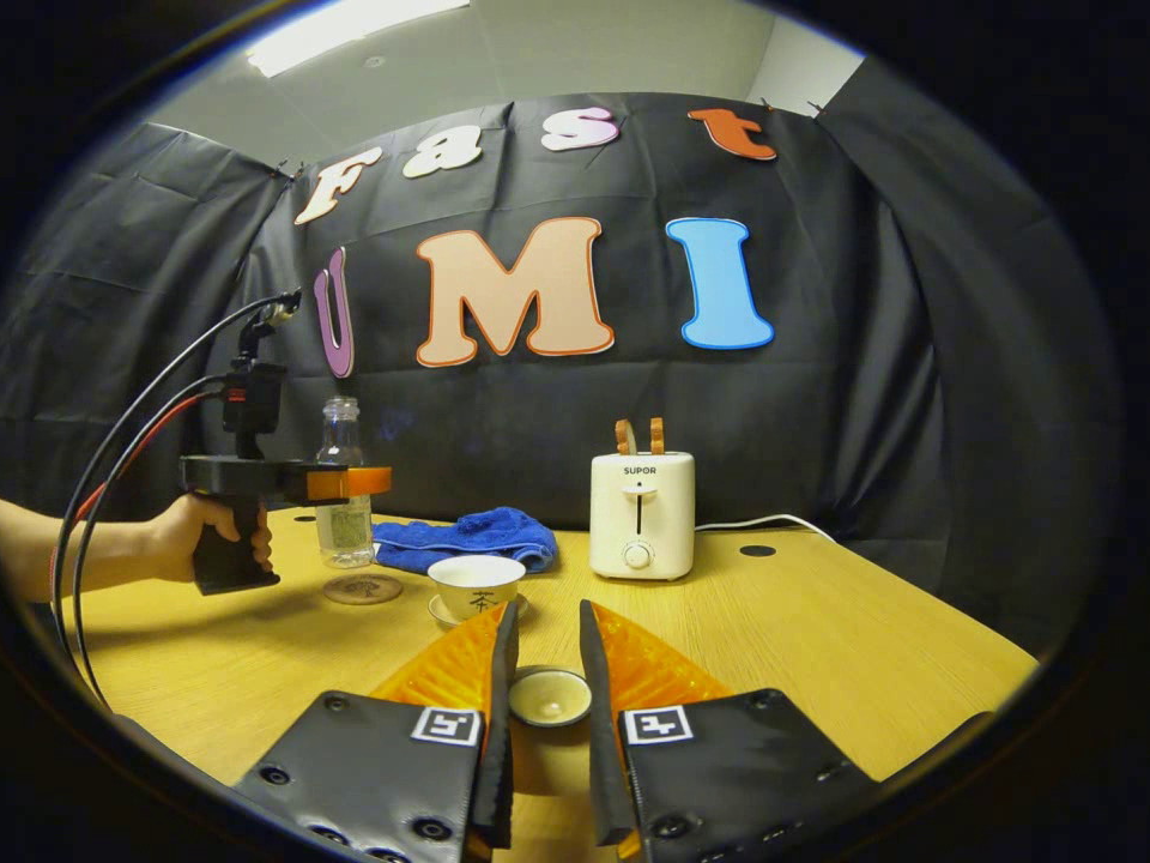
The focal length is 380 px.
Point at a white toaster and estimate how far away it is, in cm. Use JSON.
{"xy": [640, 483], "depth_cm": 41.7}
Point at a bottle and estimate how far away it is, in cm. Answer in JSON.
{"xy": [346, 553], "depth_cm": 34.8}
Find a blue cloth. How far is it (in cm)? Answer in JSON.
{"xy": [501, 531], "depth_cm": 52.9}
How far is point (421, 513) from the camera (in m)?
0.79
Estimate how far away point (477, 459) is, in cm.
73.1
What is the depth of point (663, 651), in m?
0.10
